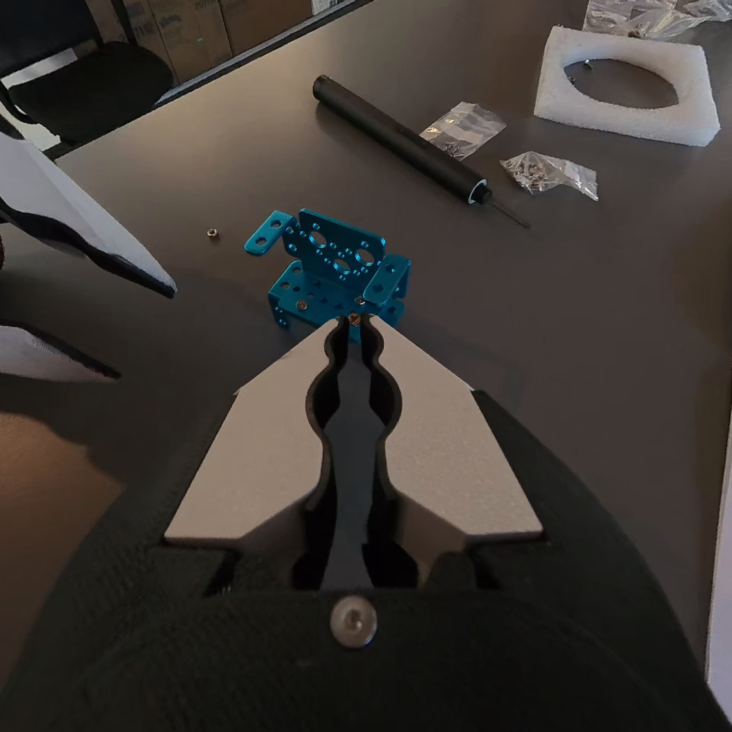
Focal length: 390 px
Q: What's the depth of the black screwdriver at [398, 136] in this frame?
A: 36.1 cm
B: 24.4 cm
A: B: 24.4 cm
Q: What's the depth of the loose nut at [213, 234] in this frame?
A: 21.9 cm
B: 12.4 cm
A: A: 21.9 cm
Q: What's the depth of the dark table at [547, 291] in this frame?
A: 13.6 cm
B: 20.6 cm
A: B: 20.6 cm
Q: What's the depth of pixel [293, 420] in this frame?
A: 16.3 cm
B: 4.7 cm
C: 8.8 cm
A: C: 8.8 cm
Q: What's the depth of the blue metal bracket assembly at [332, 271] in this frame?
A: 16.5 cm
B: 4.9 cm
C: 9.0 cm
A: A: 16.5 cm
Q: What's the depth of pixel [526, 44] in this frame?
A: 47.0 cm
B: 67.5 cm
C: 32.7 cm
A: C: 32.7 cm
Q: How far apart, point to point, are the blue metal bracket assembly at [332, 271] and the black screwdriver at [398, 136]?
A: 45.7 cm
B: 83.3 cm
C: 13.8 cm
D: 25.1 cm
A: C: 13.8 cm
